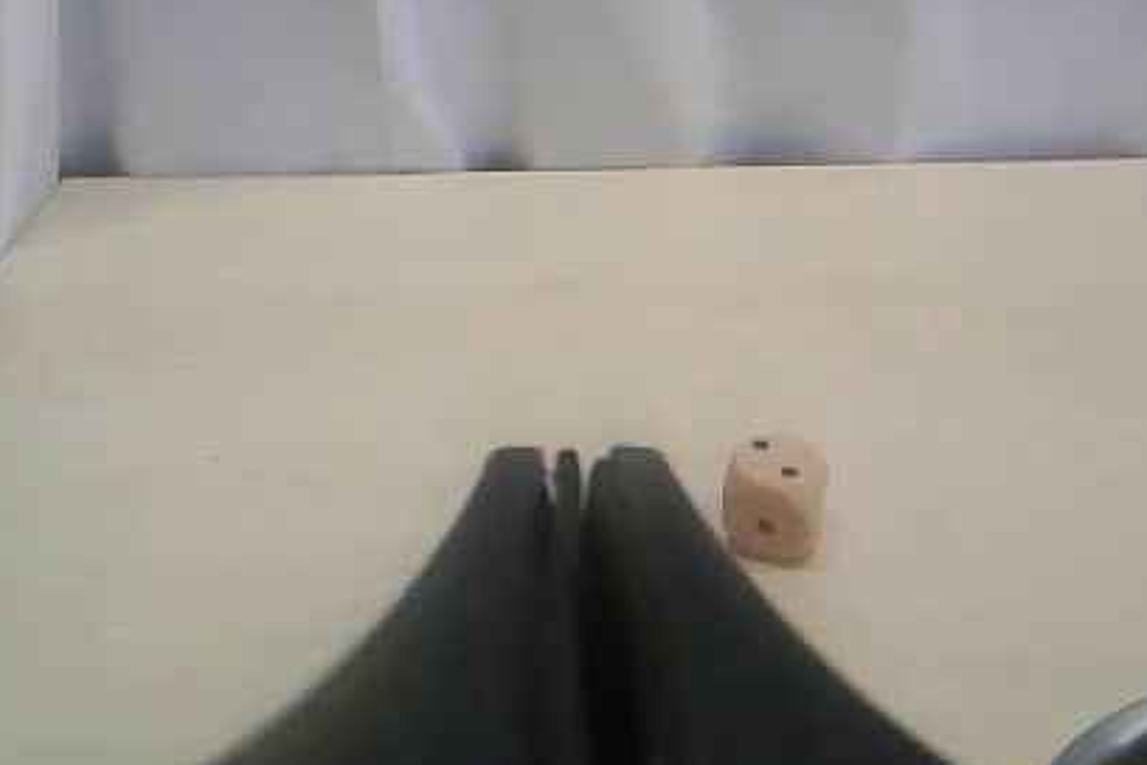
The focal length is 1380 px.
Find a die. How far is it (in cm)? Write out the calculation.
Location: (774, 496)
Endpoints: (763, 557), (782, 438)
Size in the image = √((782 - 763)² + (557 - 438)²) = 121 px
Actual size ≈ 3.7 cm
Distance = focal length · actual size / size in the image = 1380 · 3.7 / 121 = 42.2 cm
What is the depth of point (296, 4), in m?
0.65
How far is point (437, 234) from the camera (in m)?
0.64
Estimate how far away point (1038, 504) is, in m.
0.46
